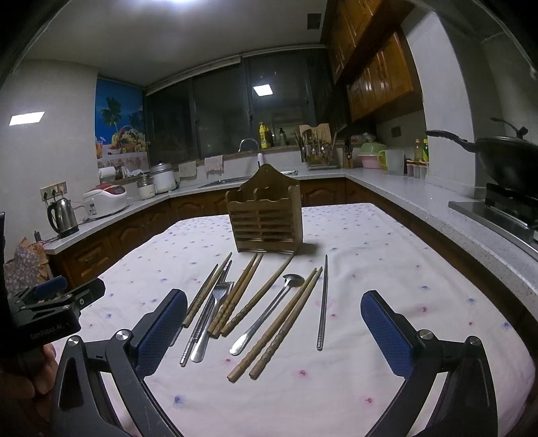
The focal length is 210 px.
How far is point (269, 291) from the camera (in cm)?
30.7
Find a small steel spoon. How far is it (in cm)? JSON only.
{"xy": [292, 279], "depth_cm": 32.5}
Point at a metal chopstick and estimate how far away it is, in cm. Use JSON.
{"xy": [325, 270], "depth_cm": 33.8}
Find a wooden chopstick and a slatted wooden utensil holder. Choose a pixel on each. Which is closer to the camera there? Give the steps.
Wooden chopstick: at (239, 369), depth ≈ 17.8 cm
Slatted wooden utensil holder: at (264, 210), depth ≈ 40.5 cm
Compare the depths: 17.8 < 40.5
Closer to the camera: wooden chopstick
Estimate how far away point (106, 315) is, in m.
0.252
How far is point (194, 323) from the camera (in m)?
0.249
